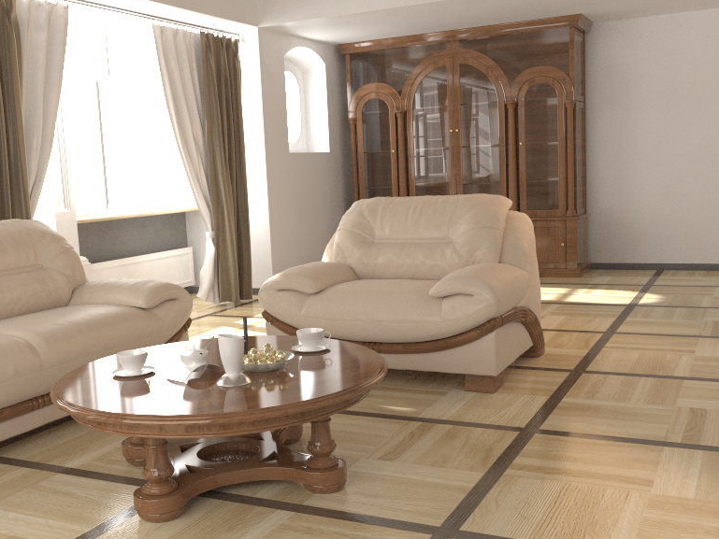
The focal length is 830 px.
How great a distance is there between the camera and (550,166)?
7567 millimetres

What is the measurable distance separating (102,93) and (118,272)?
1480mm

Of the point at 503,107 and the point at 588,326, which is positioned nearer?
the point at 588,326

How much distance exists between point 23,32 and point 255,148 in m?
2.52

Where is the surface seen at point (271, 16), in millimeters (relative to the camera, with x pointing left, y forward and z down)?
(737, 6952, -2120)

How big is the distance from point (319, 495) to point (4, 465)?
1305 mm

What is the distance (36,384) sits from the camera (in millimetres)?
3297

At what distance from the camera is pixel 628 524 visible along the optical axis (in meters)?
2.44

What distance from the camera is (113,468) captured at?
308 cm

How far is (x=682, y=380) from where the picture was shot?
156 inches

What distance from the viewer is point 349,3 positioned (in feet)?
21.8

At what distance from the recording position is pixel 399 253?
4.54 meters

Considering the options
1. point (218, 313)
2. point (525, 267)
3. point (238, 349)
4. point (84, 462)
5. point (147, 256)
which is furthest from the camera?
point (147, 256)

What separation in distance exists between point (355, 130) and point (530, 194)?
190 centimetres

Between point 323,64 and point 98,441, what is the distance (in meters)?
5.51

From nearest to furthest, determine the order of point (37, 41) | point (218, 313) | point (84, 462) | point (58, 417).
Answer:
1. point (84, 462)
2. point (58, 417)
3. point (37, 41)
4. point (218, 313)

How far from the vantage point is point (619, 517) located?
2494mm

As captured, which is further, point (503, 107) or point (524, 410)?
point (503, 107)

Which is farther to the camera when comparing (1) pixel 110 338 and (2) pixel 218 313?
(2) pixel 218 313

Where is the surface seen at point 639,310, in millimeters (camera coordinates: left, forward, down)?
(-1936, 5808, 286)

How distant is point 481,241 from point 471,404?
39.2 inches

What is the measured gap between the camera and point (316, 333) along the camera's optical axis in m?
3.12

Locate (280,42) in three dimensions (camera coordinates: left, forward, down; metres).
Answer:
(0.70, 7.37, -2.01)
